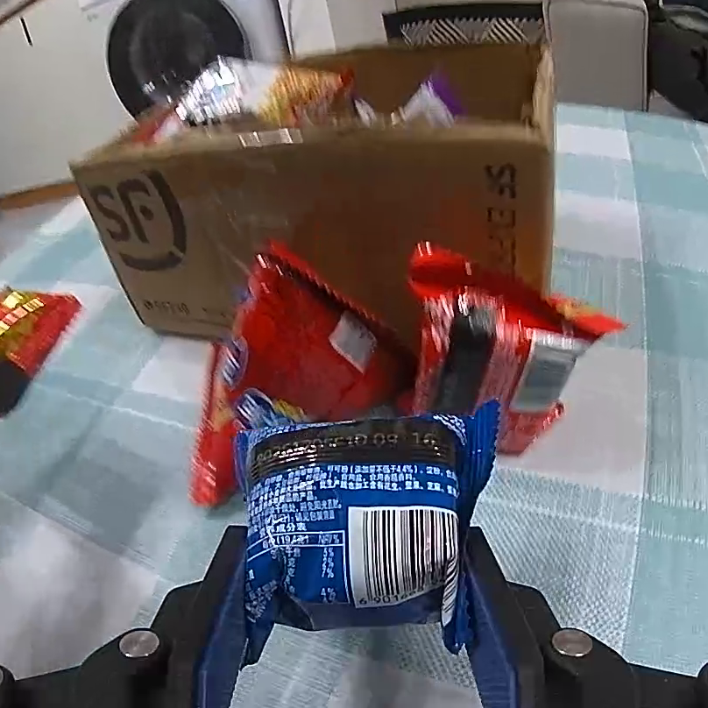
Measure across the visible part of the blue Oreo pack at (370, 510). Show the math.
Real size ~ 4.5 cm
Endpoints: (365, 420), (377, 625)
Size in the image = sqrt((377 - 365)**2 + (625 - 420)**2) = 205 px
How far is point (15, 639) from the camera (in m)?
0.160
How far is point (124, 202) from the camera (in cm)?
20.4
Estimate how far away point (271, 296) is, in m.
0.167
